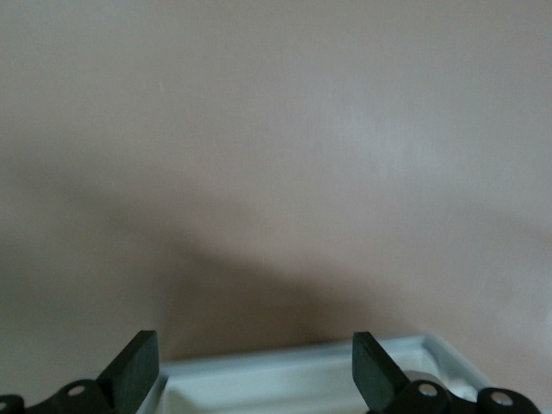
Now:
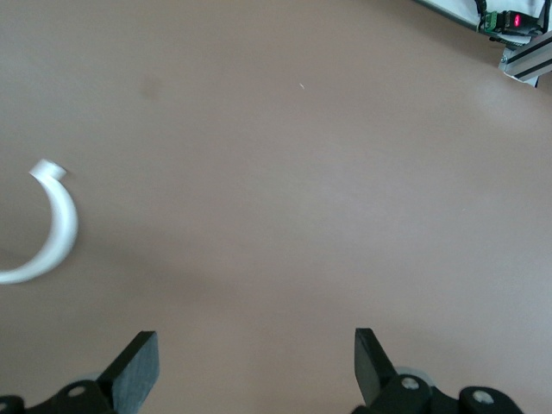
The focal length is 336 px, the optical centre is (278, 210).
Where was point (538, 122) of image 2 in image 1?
out of view
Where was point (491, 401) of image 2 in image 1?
on the gripper
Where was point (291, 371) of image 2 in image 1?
[225, 250]
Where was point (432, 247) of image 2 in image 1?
[494, 69]
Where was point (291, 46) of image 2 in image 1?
out of view
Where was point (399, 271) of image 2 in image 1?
[429, 105]
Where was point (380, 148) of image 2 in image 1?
out of view
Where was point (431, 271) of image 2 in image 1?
[485, 113]
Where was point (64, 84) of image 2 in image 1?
out of view
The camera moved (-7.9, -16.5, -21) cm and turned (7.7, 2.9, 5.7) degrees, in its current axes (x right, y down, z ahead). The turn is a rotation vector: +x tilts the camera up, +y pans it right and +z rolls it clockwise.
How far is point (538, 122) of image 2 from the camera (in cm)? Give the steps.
Match in image 1: out of view, so can't triangulate
Depth by eye ≈ 55.5 cm
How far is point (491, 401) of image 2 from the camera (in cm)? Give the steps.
Match in image 1: it moves with the camera, so can't triangulate
Depth by eye ≈ 9.2 cm
